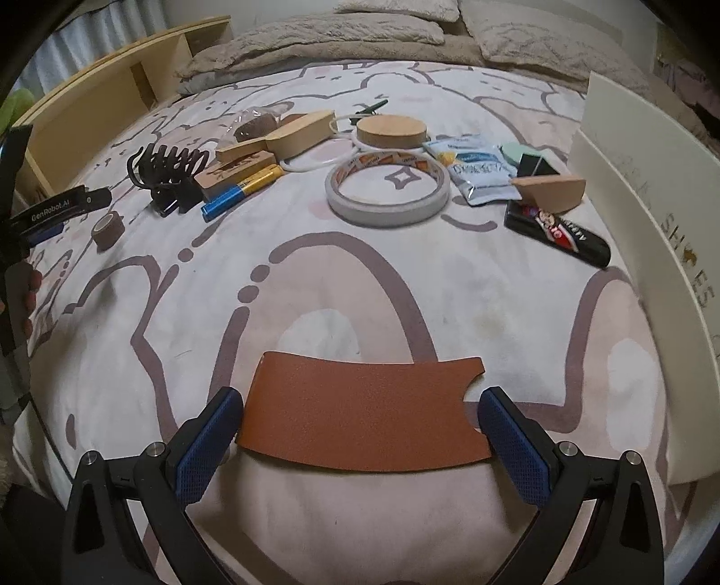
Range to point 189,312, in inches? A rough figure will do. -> Approximately 6 inches.
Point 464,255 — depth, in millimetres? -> Approximately 145 millimetres.
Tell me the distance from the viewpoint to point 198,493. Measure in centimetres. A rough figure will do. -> Approximately 6 centimetres.
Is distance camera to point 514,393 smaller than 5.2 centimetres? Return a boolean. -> False
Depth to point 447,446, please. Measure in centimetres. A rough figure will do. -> Approximately 10 centimetres.
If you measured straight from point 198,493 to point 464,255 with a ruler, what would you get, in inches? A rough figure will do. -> Approximately 6 inches.
